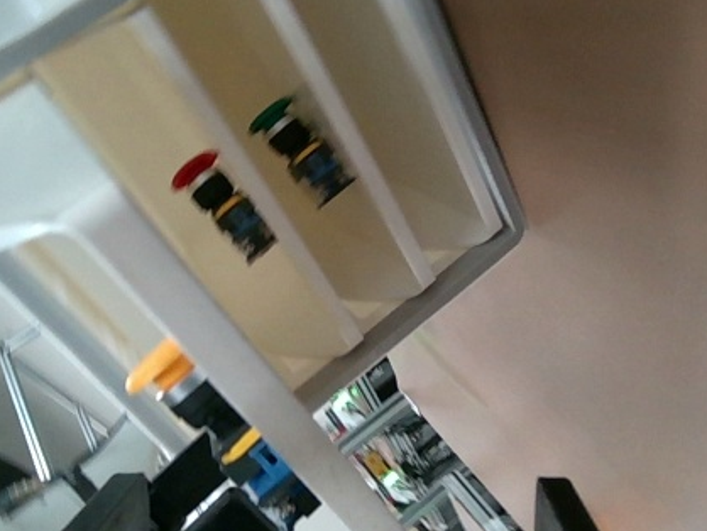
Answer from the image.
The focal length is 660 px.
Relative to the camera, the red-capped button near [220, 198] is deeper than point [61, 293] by 104 mm.
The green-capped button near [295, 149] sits 466 mm from the camera.
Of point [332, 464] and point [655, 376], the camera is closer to point [332, 464].
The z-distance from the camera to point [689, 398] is 431 mm.
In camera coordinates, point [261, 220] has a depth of 438 mm.
